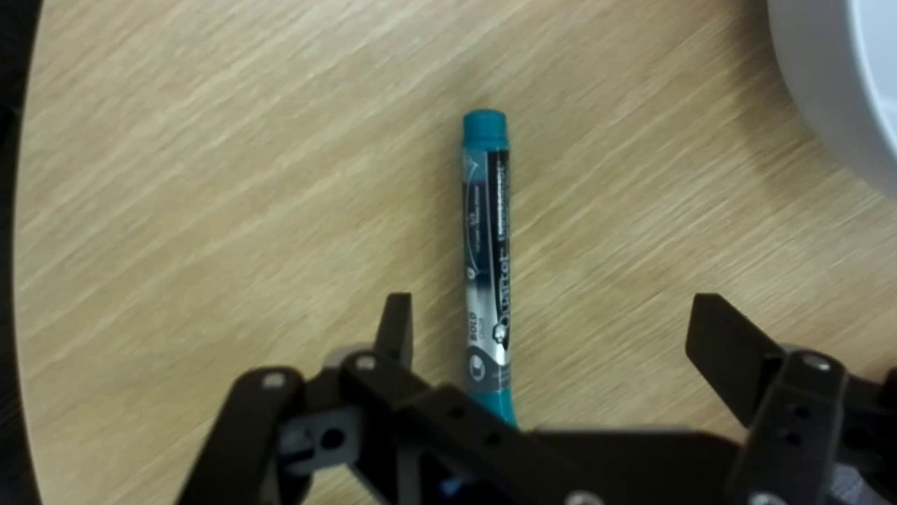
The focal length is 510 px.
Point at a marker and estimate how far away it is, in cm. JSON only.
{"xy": [484, 181], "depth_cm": 15.8}
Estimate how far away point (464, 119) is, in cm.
16.0
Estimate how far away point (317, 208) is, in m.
0.17
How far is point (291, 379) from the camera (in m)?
0.11
